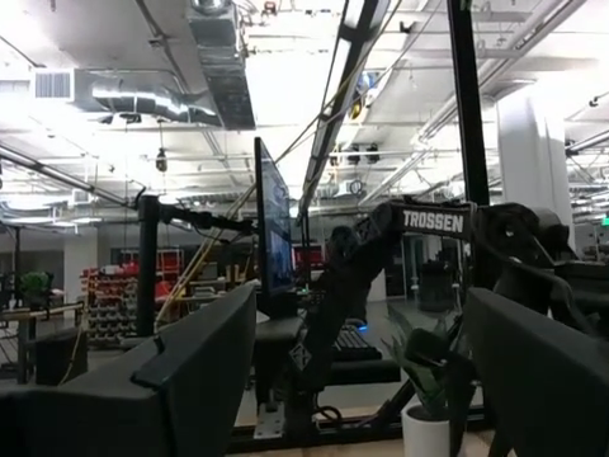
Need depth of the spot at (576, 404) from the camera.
about 6.3 cm
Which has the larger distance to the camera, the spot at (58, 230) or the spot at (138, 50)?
the spot at (58, 230)
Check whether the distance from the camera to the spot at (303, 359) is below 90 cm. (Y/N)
Y
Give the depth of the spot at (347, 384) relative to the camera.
about 107.9 cm
